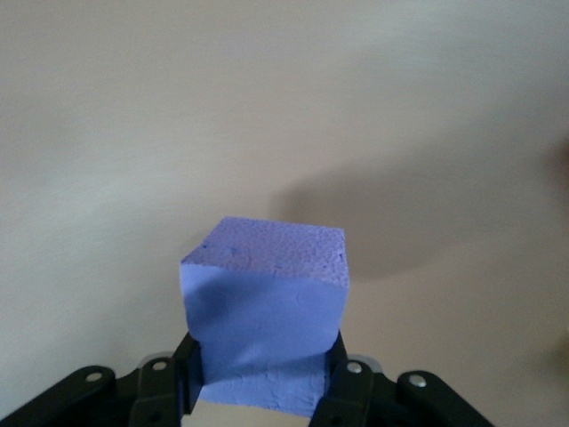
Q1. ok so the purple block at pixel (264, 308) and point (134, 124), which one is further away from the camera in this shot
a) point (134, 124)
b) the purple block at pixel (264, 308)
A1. a

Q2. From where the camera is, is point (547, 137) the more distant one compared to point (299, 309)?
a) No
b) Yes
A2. b

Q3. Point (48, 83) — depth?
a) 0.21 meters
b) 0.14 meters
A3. a

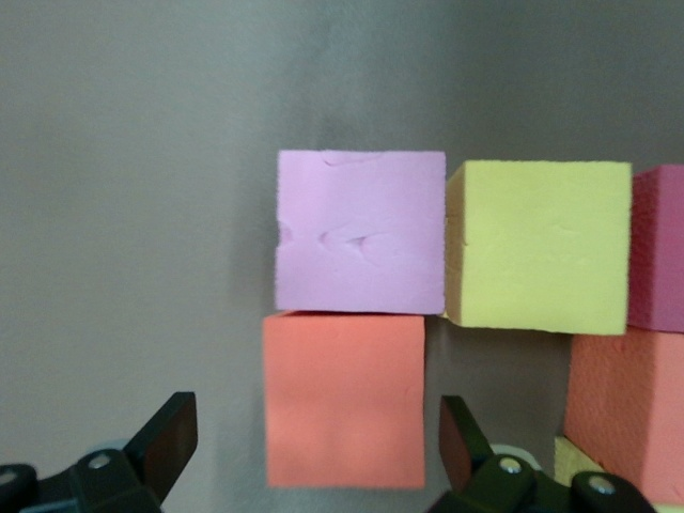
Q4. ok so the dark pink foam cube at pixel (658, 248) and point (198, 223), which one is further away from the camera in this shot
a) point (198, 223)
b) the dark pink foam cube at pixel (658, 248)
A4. a

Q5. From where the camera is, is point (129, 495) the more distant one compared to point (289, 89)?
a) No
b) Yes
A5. a

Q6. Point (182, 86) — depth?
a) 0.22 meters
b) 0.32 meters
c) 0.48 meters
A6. a

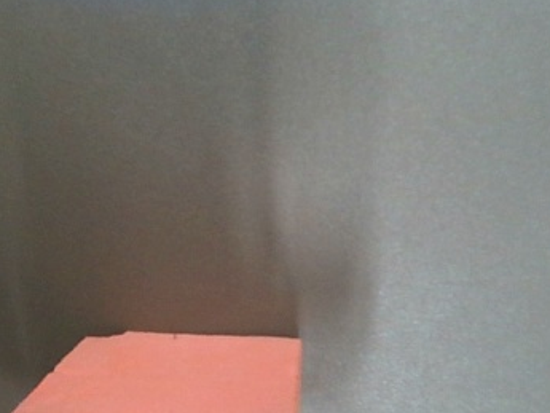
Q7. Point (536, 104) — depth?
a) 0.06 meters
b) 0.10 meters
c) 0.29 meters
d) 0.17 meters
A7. d

